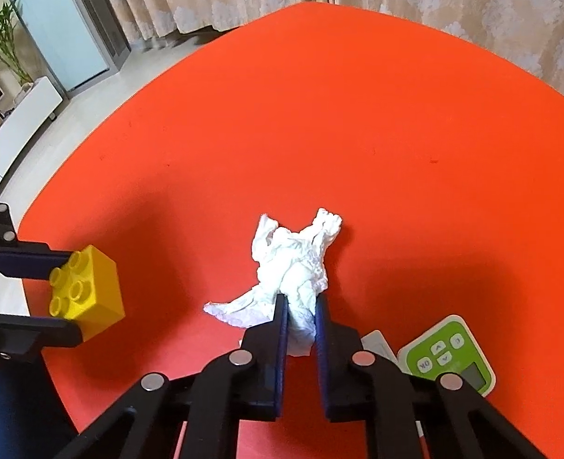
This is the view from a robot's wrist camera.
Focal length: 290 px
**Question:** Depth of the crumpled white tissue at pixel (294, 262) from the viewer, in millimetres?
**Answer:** About 128 mm from the camera.

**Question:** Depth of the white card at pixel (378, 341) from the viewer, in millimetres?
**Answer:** About 116 mm from the camera.

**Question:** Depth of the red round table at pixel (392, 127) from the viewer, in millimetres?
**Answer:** About 185 mm from the camera.

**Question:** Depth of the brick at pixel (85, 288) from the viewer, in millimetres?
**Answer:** About 94 mm from the camera.

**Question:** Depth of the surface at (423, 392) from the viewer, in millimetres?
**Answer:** About 66 mm from the camera.

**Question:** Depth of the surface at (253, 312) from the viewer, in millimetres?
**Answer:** About 130 mm from the camera.

